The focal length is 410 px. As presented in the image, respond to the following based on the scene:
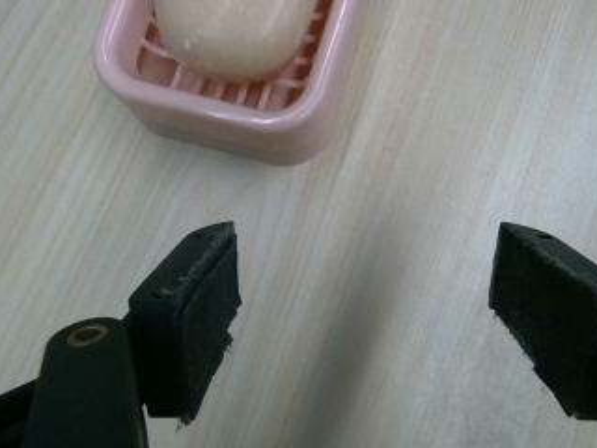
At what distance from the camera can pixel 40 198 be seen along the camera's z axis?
0.17m

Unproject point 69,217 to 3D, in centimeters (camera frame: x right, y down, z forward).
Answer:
(-9.3, -0.3, 17.1)

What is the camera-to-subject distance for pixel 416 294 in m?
0.15

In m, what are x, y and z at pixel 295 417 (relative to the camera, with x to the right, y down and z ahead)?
(-0.001, 0.072, 0.151)

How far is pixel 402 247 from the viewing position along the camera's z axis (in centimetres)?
15.7

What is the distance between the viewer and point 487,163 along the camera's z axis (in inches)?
6.28

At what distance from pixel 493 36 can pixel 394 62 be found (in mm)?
45

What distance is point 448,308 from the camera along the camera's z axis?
0.498 ft

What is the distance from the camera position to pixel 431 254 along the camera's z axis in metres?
0.15

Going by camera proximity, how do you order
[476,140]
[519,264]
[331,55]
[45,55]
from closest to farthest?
1. [519,264]
2. [331,55]
3. [476,140]
4. [45,55]

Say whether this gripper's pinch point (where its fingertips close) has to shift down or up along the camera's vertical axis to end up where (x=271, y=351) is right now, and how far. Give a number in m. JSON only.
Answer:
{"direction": "down", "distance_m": 0.042}

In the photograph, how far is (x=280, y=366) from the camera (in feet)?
0.51

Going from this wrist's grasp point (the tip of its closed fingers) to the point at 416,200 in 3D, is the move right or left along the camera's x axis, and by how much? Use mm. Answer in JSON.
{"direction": "right", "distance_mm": 29}

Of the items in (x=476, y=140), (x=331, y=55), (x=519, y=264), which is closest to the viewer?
(x=519, y=264)

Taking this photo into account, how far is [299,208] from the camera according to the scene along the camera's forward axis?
0.534 feet

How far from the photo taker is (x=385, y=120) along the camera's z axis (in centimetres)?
16.6

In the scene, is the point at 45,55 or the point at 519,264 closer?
the point at 519,264

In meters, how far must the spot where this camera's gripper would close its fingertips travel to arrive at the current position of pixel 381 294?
0.05

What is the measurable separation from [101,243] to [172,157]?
1.75 inches

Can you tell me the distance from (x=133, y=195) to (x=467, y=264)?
0.449 ft

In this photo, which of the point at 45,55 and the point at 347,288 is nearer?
the point at 347,288

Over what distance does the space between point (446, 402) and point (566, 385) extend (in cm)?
8.6

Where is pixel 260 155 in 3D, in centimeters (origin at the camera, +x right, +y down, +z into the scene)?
(-1.5, -2.7, 16.0)

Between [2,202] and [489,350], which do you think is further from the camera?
[2,202]

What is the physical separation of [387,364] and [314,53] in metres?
0.12

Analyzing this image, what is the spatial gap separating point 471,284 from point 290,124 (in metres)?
0.09

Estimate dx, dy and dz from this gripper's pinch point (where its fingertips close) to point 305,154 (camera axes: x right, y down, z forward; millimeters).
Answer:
(-16, -34, 46)
